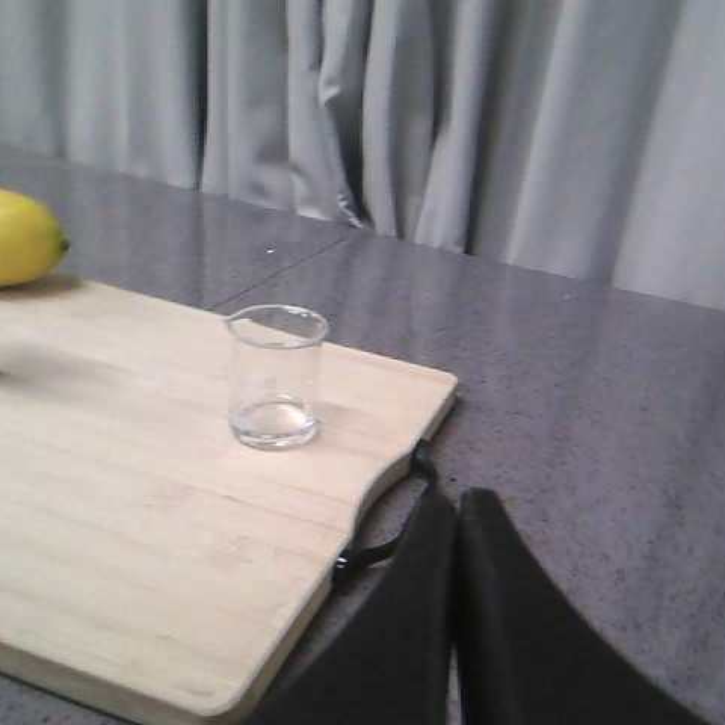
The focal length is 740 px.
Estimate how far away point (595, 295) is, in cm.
72.3
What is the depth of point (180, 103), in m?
0.829
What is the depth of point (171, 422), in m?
0.384
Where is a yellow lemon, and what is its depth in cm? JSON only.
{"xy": [20, 240], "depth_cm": 47.4}
